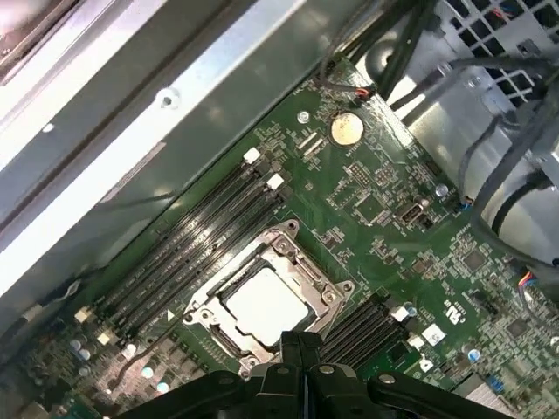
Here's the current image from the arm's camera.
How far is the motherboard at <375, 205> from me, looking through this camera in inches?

9.0 inches

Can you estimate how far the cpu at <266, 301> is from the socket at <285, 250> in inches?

1.4 inches

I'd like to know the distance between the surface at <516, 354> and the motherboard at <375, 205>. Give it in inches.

5.9 inches

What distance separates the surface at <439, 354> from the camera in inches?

9.5 inches

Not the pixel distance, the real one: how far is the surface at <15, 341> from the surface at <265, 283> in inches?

6.1 inches

